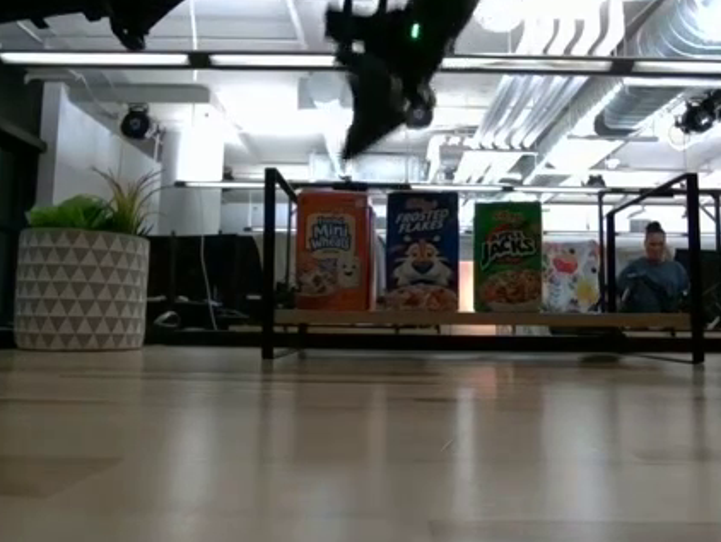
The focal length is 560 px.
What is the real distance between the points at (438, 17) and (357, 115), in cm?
11.1
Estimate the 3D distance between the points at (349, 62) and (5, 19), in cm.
28.1
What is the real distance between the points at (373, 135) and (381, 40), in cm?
8.5
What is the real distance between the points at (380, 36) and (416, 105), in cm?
12.7
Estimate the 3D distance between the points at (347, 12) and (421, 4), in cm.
6.5
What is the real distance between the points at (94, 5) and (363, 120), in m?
0.243
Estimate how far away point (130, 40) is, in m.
0.516
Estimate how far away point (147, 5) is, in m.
0.488
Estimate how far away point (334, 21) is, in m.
0.492
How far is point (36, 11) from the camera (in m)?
0.447
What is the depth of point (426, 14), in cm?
48.3
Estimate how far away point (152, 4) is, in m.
0.488
